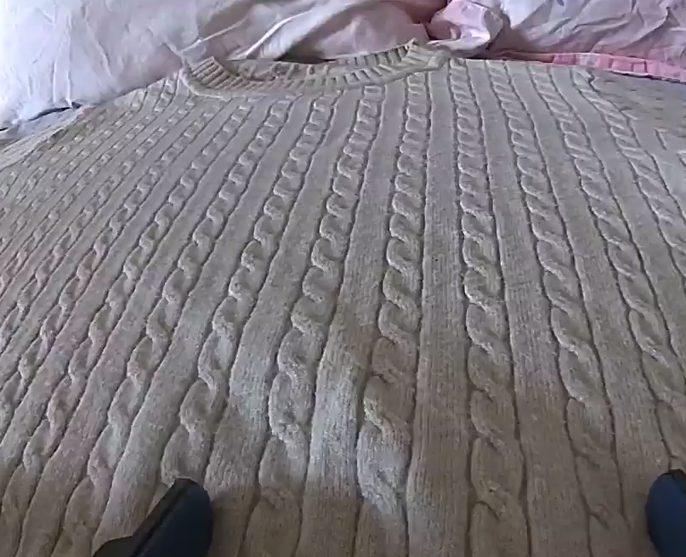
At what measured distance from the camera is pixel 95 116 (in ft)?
1.341

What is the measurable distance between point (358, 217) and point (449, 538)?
0.136 meters

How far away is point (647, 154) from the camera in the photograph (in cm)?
22.7

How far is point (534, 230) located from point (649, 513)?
11.8 centimetres

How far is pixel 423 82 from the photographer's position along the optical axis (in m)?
0.348

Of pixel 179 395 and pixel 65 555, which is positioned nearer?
pixel 65 555

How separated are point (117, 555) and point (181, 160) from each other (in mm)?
246

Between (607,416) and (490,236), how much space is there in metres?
0.087

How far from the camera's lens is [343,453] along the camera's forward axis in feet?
0.392

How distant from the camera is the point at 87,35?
41.1cm

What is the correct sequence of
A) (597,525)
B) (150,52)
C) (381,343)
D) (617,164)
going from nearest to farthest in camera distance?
1. (597,525)
2. (381,343)
3. (617,164)
4. (150,52)

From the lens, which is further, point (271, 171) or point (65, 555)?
point (271, 171)

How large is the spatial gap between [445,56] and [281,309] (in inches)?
11.94

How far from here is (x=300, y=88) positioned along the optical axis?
0.373 metres

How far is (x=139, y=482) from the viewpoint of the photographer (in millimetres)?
119

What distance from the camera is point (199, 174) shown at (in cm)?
26.6

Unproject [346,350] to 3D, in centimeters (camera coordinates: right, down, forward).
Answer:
(0.1, 2.0, 14.8)

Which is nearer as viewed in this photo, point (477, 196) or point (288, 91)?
point (477, 196)

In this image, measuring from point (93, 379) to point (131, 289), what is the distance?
1.83 inches

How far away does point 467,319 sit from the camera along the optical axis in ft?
0.499

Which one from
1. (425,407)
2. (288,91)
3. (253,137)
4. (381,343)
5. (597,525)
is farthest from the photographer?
(288,91)

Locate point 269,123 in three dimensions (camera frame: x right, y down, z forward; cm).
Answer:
(-4.7, -9.6, 31.5)

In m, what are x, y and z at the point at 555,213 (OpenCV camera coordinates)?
(0.082, -0.027, 0.192)
